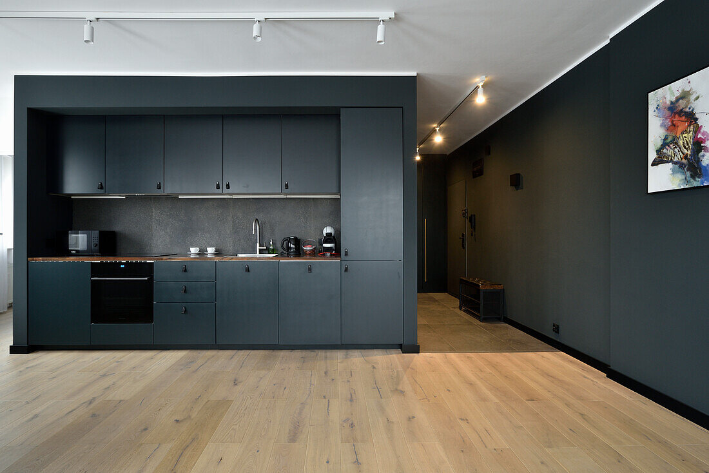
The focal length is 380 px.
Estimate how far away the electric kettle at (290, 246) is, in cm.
439.1
